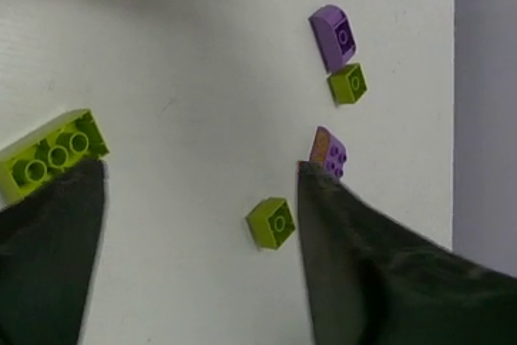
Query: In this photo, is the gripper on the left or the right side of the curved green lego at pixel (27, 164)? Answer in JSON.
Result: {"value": "right"}
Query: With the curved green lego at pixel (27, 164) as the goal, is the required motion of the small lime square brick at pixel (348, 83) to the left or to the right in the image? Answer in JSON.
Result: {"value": "left"}
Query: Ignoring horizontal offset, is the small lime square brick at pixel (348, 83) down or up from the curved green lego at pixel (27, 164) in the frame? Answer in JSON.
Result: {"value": "up"}
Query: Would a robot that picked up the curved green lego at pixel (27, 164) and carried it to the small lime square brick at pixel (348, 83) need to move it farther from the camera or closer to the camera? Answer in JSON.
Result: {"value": "farther"}
